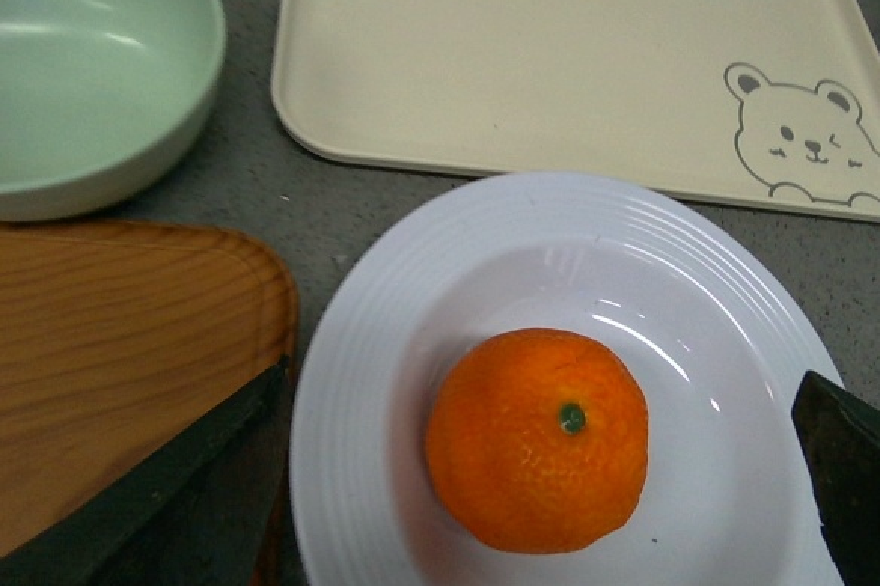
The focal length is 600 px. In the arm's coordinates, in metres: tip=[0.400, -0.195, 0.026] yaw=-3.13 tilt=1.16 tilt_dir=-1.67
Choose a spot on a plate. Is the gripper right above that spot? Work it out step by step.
Plate: pixel (710, 350)
Spot straight below the gripper: (417, 537)
Offset right in the image: about 0.120 m
Offset up in the image: about 0.083 m
Image right, in the arm's axes = (cos(yaw), sin(yaw)) = (cos(-3.13), sin(-3.13)) = (-1.000, -0.012)
Image up, in the arm's axes = (-sin(yaw), cos(yaw)) = (0.012, -1.000)
Move = offset right * image right + offset up * image up = 0.120 * (-1.000, -0.012) + 0.083 * (0.012, -1.000) = (-0.119, -0.084) m
Target = tip + move = (0.400, -0.195) + (-0.119, -0.084) = (0.281, -0.279) m
Distance to move = sqrt((-0.119)^2 + (-0.084)^2) = 0.146 m
Lined up (within 0.02 m)? 0.146 >= 0.02, so no
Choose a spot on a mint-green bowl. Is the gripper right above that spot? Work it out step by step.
Mint-green bowl: pixel (89, 61)
Spot straight below the gripper: (417, 537)
Offset right in the image: about -0.155 m
Offset up in the image: about 0.176 m
Image right, in the arm's axes = (cos(yaw), sin(yaw)) = (cos(-3.13), sin(-3.13)) = (-1.000, -0.012)
Image up, in the arm's axes = (-sin(yaw), cos(yaw)) = (0.012, -1.000)
Move = offset right * image right + offset up * image up = -0.155 * (-1.000, -0.012) + 0.176 * (0.012, -1.000) = (0.157, -0.174) m
Target = tip + move = (0.400, -0.195) + (0.157, -0.174) = (0.557, -0.369) m
Distance to move = sqrt(0.157^2 + (-0.174)^2) = 0.234 m
Lined up (within 0.02 m)? 0.234 >= 0.02, so no
